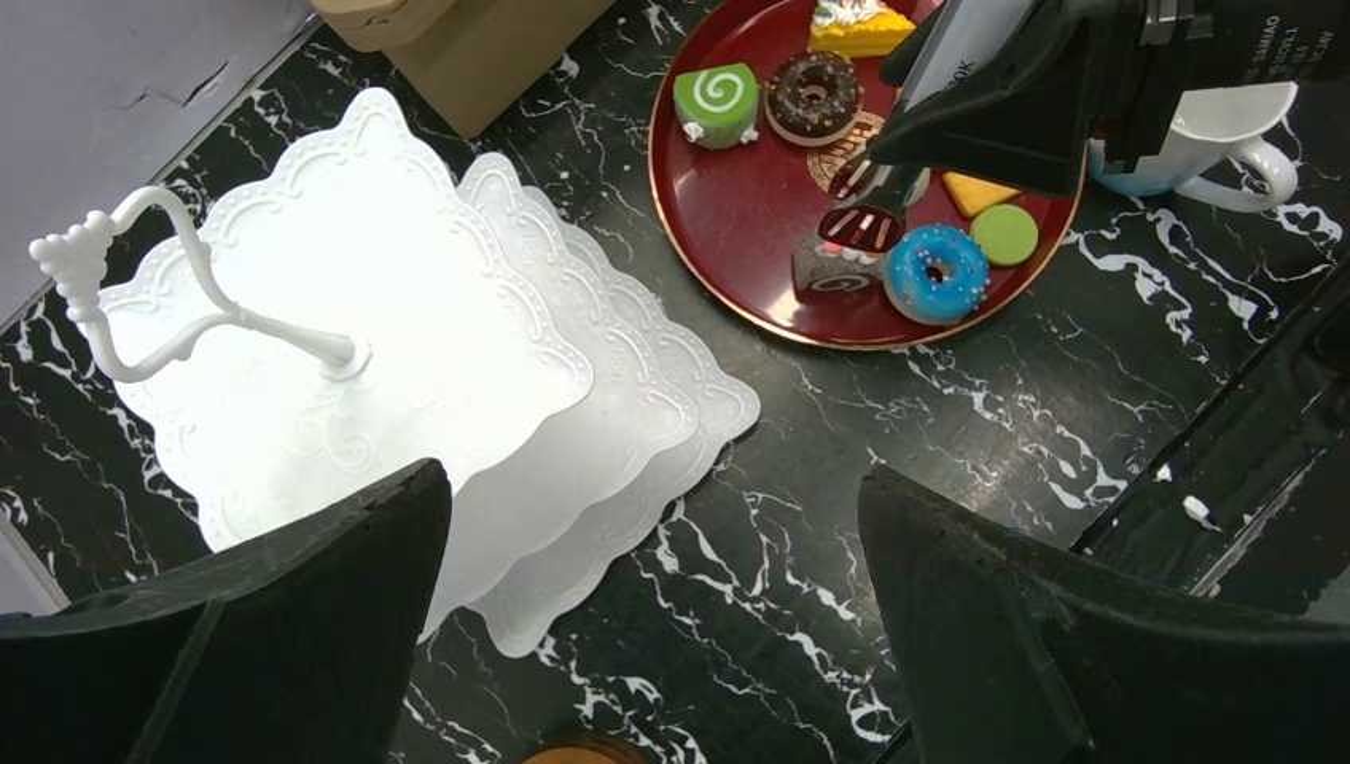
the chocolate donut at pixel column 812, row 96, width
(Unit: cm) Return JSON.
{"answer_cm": 6.7}
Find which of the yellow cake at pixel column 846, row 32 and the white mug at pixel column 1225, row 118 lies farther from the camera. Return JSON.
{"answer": "yellow cake"}
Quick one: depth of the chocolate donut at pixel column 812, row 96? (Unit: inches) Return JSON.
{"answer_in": 19.3}
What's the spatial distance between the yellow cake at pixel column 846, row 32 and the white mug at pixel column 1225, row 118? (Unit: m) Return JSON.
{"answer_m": 0.238}
